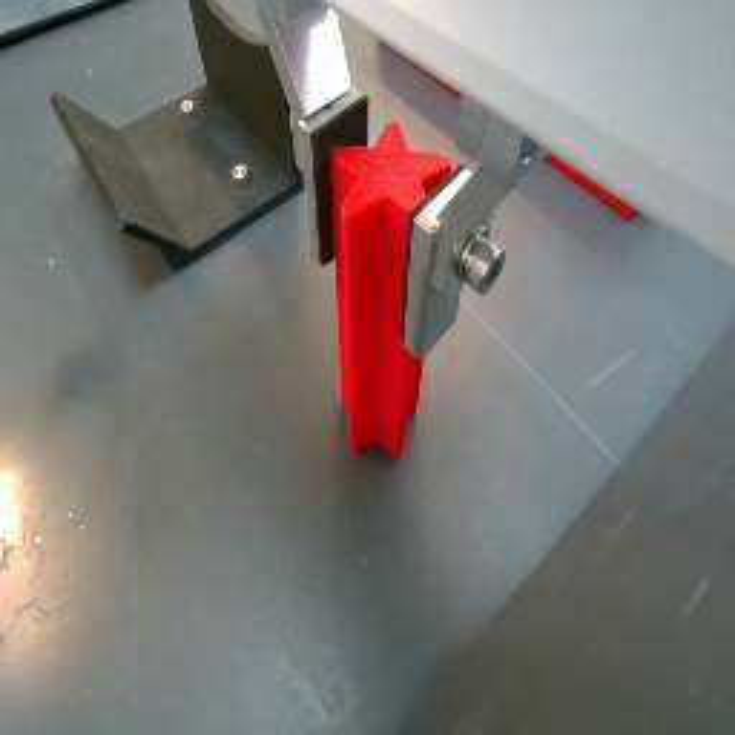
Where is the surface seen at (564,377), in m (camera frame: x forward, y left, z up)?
(0.213, -0.098, -0.004)

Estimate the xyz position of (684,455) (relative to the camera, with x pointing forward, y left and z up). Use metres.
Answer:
(0.166, -0.122, -0.025)

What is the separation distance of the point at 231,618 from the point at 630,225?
10.31 inches

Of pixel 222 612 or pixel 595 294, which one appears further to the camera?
pixel 595 294

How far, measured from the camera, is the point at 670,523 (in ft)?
0.480

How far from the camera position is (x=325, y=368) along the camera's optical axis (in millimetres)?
220

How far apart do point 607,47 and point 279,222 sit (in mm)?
227

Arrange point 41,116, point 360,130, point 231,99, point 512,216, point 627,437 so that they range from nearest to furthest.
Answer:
point 360,130
point 627,437
point 512,216
point 231,99
point 41,116

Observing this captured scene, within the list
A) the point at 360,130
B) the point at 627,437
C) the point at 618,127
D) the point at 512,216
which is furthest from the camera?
the point at 512,216

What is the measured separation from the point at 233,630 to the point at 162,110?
0.275m

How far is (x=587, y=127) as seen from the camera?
67mm

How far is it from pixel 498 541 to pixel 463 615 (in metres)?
0.027

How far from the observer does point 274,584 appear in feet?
0.572

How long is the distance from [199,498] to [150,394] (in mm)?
52

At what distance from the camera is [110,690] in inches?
6.27

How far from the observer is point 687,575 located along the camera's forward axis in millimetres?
129

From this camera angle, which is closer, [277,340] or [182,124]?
[277,340]

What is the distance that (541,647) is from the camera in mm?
139

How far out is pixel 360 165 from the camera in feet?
0.428

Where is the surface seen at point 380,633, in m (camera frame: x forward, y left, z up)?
(0.165, -0.008, -0.074)

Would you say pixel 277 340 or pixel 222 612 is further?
pixel 277 340

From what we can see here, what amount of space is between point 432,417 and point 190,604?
0.380ft

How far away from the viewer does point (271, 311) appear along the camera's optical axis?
237 millimetres
